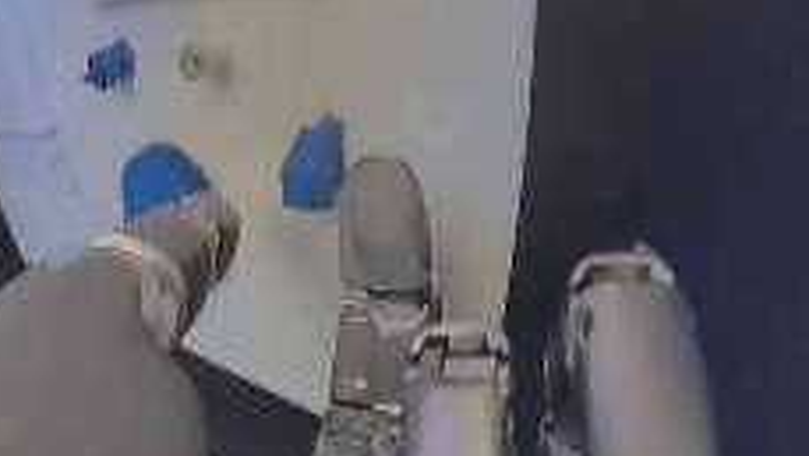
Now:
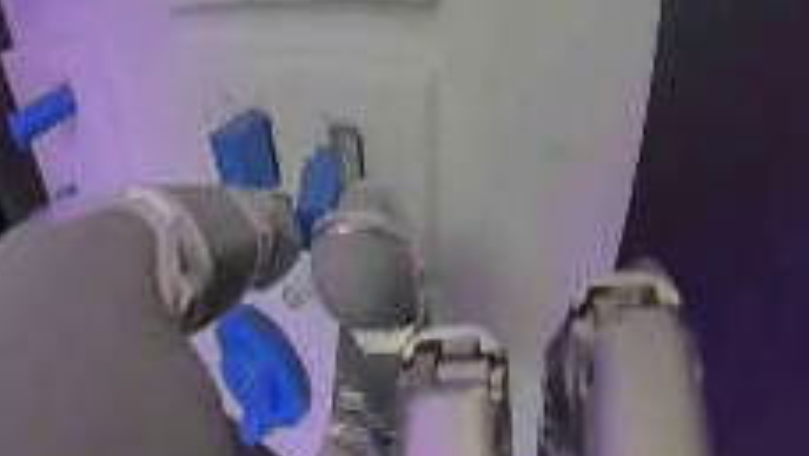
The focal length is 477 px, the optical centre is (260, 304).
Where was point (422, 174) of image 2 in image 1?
out of view
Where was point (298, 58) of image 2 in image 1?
out of view
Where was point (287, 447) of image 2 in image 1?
[208, 339]
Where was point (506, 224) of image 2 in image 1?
out of view
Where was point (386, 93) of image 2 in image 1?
out of view
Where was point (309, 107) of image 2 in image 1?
out of view
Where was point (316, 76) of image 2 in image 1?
out of view
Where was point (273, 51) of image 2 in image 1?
out of view
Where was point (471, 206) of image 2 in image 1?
out of view
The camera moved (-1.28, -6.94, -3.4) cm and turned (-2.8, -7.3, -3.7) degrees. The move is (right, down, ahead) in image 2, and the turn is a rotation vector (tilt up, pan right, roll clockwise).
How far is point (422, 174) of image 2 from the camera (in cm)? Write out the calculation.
In image 1: out of view, so can't triangulate
Depth by eye ≈ 12.4 cm
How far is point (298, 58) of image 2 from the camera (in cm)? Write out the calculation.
In image 1: out of view, so can't triangulate
Depth by eye ≈ 13.6 cm
